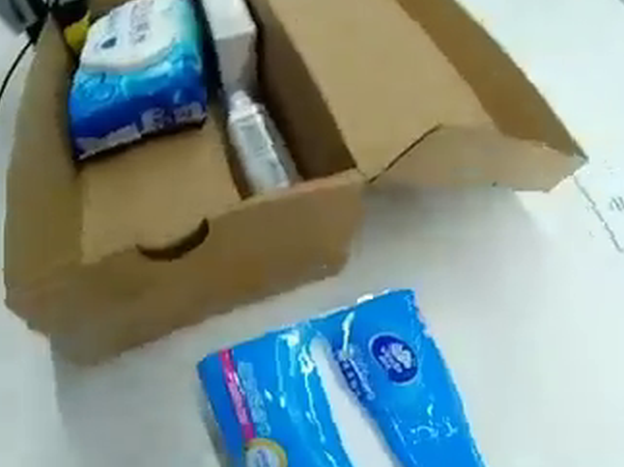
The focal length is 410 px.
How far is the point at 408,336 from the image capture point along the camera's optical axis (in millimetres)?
155

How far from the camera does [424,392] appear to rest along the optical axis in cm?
14.3

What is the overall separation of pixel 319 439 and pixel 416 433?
0.037 meters

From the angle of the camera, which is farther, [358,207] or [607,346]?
[607,346]

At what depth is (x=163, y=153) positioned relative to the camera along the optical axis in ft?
0.874

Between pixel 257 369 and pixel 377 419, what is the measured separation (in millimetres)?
49

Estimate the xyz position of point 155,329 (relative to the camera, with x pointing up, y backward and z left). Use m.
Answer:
(-0.046, -0.194, 0.081)

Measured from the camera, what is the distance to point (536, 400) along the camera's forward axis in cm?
20.0

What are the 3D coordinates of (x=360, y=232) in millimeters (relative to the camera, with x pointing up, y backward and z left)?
(1, -247, -29)

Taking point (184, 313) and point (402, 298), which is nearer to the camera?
point (402, 298)

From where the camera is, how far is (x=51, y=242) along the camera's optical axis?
0.181 meters

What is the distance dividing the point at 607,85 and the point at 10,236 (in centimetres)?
57.3

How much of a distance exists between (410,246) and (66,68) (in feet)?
0.971

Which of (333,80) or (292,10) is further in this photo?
(292,10)

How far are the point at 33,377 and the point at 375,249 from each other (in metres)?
0.224

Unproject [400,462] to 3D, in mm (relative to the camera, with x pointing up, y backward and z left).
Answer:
(-83, -130, -32)

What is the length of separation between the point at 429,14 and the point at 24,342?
14.97 inches

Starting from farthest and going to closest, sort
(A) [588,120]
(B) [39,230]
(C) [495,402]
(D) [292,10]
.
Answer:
1. (A) [588,120]
2. (D) [292,10]
3. (C) [495,402]
4. (B) [39,230]

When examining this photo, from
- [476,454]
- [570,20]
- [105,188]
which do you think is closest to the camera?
[476,454]

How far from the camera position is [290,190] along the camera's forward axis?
0.483 feet

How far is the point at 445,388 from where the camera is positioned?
0.483ft

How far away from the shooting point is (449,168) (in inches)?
6.33

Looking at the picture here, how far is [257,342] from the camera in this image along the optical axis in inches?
5.94
